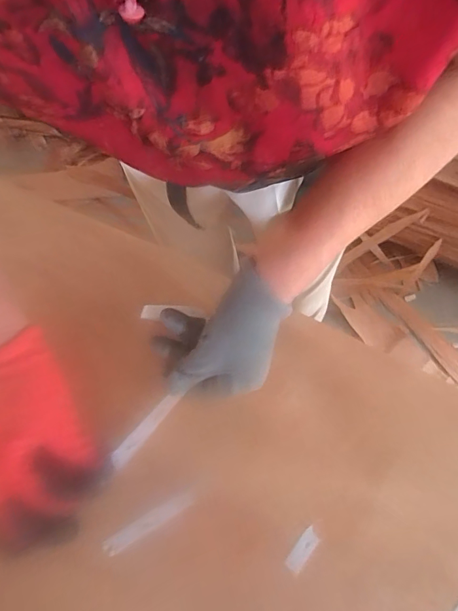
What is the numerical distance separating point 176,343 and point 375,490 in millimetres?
214

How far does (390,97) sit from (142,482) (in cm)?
34.5

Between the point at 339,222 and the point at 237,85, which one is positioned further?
the point at 339,222

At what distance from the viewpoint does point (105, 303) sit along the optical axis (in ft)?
1.473

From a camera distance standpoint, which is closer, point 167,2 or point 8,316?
point 167,2

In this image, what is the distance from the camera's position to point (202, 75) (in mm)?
221

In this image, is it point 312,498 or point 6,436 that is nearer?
point 6,436

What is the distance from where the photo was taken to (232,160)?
0.920 feet

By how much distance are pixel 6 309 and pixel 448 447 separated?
397mm

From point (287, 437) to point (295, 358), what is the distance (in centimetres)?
7.9

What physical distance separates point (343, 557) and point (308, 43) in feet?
1.172

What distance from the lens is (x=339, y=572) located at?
0.331m

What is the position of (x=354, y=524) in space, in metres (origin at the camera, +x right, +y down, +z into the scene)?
(0.103, 0.180, 0.343)

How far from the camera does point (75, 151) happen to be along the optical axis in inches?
55.86

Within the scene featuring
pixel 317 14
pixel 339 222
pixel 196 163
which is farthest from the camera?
pixel 339 222

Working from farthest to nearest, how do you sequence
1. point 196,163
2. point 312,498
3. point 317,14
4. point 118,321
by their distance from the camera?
point 118,321
point 312,498
point 196,163
point 317,14

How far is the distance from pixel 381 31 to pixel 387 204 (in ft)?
0.450

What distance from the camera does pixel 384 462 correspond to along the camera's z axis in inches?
14.26

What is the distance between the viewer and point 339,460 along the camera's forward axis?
1.204ft

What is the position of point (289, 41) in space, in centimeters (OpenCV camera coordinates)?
(2.8, -12.1, 19.2)

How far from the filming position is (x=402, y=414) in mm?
393

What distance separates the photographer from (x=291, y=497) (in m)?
0.361

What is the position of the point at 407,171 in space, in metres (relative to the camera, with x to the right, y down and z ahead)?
(0.131, -0.098, 0.305)
